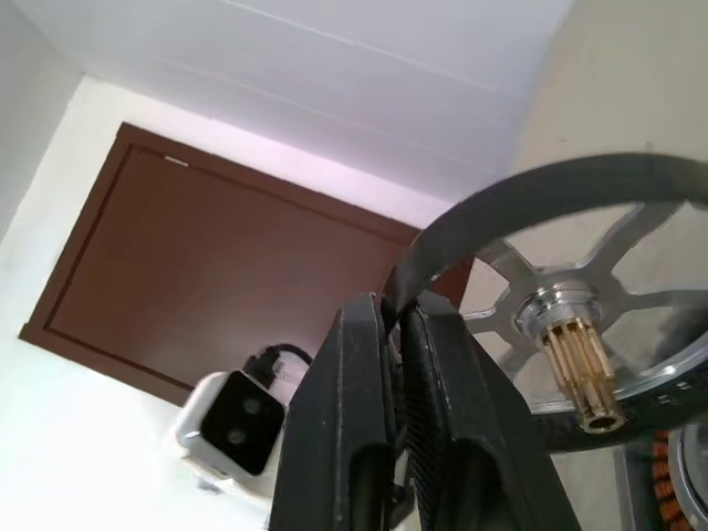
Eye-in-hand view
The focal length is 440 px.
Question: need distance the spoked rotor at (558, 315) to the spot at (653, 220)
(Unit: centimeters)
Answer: 2.5 cm

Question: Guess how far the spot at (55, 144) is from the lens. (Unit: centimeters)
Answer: 136.5 cm

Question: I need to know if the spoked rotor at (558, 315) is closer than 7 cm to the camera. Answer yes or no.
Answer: no

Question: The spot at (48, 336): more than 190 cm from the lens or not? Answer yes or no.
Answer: no

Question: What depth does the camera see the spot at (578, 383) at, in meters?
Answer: 0.084 m

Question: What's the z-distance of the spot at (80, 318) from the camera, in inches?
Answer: 49.6 in

